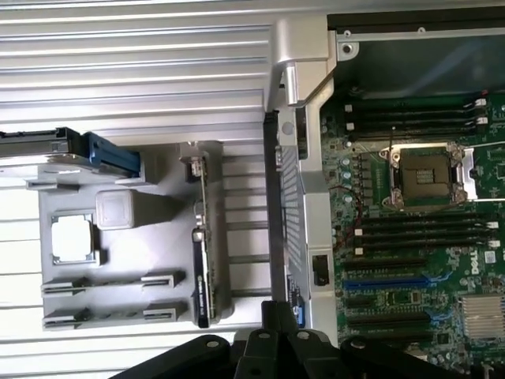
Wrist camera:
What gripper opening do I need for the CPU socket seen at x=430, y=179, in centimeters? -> Maybe 8.8 centimeters.
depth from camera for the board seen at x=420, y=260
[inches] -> I'd estimate 13.7 inches.
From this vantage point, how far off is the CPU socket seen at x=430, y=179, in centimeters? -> Its depth is about 35.2 centimeters.
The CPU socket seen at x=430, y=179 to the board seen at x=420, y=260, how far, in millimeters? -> It comes to 92 millimeters.
